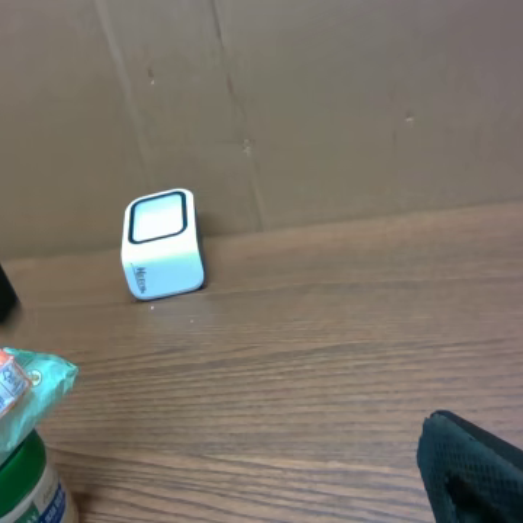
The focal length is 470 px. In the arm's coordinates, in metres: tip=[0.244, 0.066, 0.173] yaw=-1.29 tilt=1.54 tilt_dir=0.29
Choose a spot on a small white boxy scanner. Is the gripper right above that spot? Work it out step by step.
Small white boxy scanner: at (160, 254)
Where the gripper would land: below the picture
Error right in the picture ≈ -0.080 m
Error up in the picture ≈ 0.408 m
Picture right, in the arm's axes = (cos(yaw), sin(yaw)) = (cos(-1.29), sin(-1.29)) = (0.277, -0.961)
Picture up, in the arm's axes = (-sin(yaw), cos(yaw)) = (0.961, 0.277)
Move = error right × picture right + error up × picture up = -0.080 × (0.277, -0.961) + 0.408 × (0.961, 0.277) = (0.370, 0.190) m
New position = tip + move = (0.244, 0.066) + (0.370, 0.190) = (0.614, 0.256) m
Length of the move = √(0.370² + 0.190²) = 0.416 m
Lined up (within 0.02 m)? 0.416 ≥ 0.02, so no
